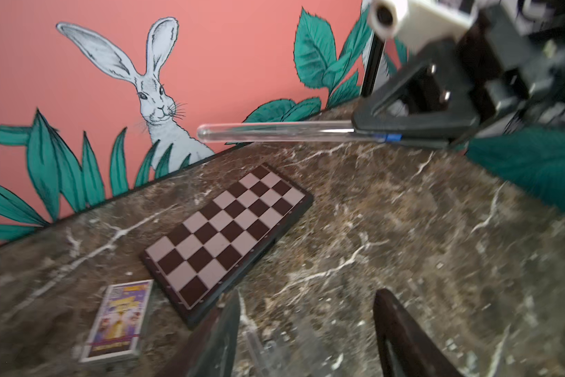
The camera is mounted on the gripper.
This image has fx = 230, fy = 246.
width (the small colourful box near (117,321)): 6.6 centimeters
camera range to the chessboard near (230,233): 40.4 centimeters
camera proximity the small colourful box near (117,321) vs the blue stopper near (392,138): the blue stopper
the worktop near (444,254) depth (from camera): 42.6 centimeters
